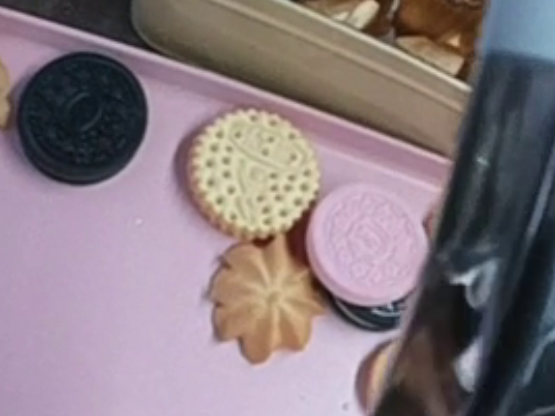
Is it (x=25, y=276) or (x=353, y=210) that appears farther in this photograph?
(x=353, y=210)

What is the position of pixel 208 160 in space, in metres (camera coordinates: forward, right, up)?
(0.244, -0.024, 0.017)

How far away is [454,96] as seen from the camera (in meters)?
0.24

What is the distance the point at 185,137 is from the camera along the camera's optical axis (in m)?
0.25

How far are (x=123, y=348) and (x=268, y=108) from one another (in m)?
0.10

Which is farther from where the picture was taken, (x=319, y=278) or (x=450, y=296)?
(x=319, y=278)

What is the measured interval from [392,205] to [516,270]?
0.18 meters

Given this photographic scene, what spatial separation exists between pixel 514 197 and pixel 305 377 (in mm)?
186

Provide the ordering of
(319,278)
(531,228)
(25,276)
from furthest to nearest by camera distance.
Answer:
(319,278) → (25,276) → (531,228)

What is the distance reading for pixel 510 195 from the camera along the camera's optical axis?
0.218 feet

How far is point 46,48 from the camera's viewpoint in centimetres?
24.4

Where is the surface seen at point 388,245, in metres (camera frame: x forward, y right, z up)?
(0.246, 0.039, -0.013)

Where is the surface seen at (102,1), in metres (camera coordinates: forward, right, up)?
(0.263, -0.070, 0.081)

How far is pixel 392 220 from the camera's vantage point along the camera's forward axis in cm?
25.0

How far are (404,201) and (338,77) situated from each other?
5.2 centimetres

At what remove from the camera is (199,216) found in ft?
0.81

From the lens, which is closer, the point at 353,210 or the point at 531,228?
the point at 531,228

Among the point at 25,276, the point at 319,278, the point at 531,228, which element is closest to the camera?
the point at 531,228

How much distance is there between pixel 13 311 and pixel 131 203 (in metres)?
0.06

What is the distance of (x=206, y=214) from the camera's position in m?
0.25

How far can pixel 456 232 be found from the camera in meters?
0.07

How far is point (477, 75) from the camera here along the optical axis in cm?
6.7

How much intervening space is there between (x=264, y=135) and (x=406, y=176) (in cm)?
6.3
